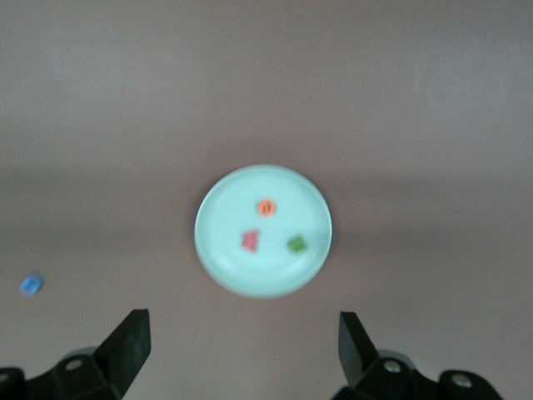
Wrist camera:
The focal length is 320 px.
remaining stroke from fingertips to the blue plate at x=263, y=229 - 0.325 m.
